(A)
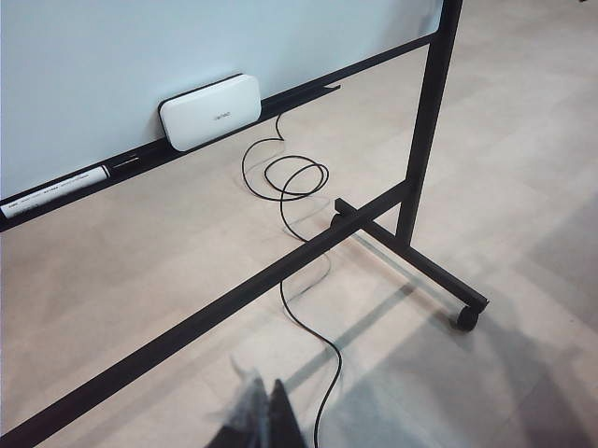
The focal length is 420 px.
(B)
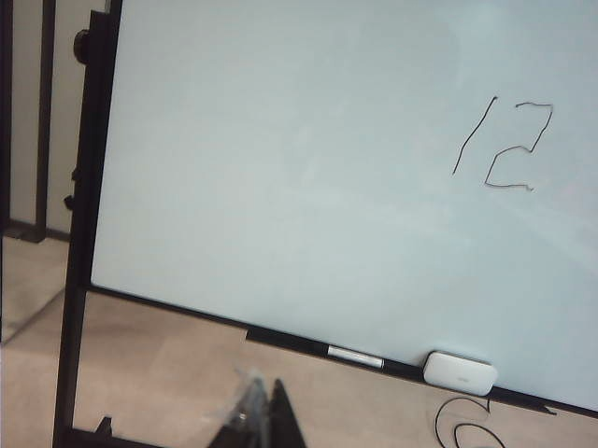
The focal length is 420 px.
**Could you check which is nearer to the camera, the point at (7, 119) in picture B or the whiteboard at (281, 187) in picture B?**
the whiteboard at (281, 187) in picture B

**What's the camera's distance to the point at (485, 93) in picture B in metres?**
about 0.63 metres

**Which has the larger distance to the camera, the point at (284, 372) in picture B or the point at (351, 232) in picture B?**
the point at (284, 372) in picture B

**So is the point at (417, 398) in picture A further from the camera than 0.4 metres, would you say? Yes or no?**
yes

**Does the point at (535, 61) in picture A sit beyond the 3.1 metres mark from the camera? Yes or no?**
no

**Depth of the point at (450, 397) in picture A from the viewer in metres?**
about 0.97 metres

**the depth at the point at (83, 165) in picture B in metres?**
about 0.68 metres

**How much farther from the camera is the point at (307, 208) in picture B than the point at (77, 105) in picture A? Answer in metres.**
0.27 metres

